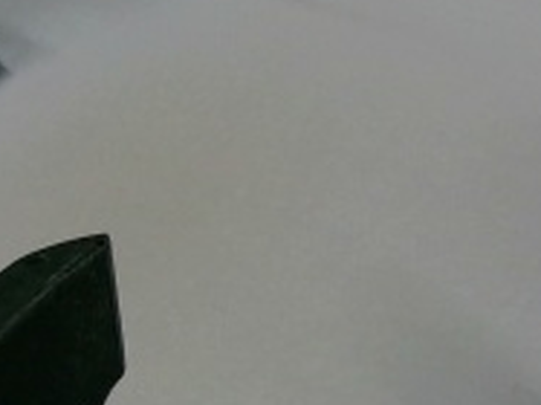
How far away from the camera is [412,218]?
19.7 cm

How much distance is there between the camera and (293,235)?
0.21 meters

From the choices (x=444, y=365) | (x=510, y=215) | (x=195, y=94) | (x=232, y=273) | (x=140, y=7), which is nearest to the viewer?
(x=444, y=365)

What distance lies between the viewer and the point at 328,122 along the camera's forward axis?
24.7cm

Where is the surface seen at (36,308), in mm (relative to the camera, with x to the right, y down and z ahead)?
(-26, 12, 76)

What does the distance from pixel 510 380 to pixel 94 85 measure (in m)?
0.26

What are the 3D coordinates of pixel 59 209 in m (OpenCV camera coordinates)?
(-0.084, 0.003, 0.270)

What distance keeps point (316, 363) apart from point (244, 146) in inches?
4.29

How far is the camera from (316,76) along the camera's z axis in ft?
0.89

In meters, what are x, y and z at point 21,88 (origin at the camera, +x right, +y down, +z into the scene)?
(-0.132, -0.062, 0.363)

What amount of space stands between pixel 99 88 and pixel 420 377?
0.24 m

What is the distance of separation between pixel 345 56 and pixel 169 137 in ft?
0.28

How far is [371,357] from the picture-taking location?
6.62 inches

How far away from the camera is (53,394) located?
7.8 centimetres

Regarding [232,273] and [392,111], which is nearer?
[232,273]

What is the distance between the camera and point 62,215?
266 millimetres

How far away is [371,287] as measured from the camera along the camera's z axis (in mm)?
184

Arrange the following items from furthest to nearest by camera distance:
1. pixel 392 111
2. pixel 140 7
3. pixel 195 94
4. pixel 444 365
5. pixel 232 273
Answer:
pixel 140 7 > pixel 195 94 > pixel 392 111 > pixel 232 273 > pixel 444 365

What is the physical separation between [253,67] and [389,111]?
8.3cm

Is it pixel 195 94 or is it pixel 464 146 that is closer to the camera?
pixel 464 146

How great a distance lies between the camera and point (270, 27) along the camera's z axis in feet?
1.04

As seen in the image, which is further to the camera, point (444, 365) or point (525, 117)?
point (525, 117)

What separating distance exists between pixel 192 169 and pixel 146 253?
0.04 m
